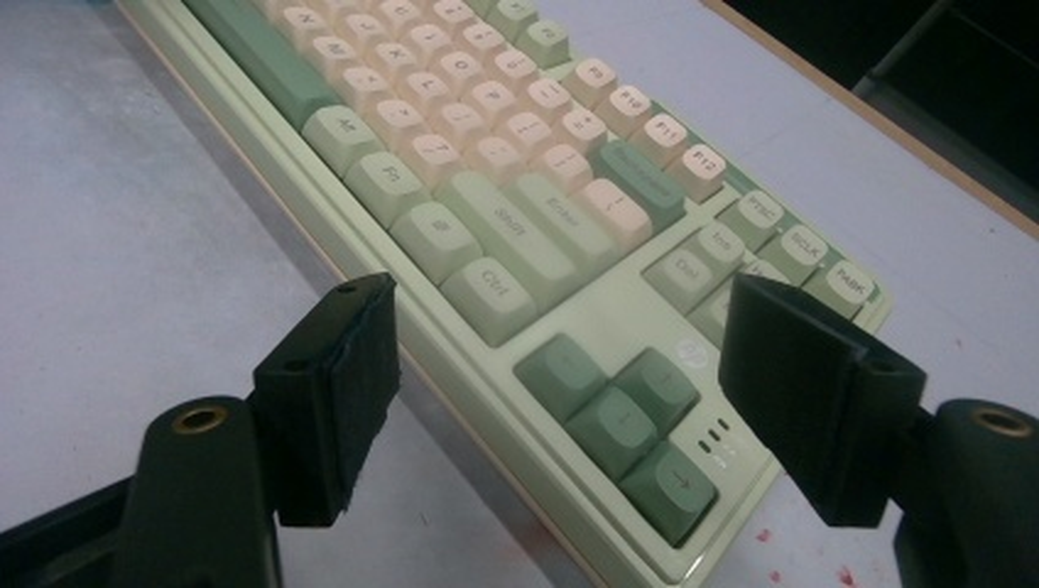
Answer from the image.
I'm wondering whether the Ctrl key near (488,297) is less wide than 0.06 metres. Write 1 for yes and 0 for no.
1

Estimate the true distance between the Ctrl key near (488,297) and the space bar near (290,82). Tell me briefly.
0.098 metres or so.

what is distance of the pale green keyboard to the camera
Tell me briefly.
About 0.172 metres from the camera.

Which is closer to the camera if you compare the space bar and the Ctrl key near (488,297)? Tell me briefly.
The Ctrl key, by the look of it.

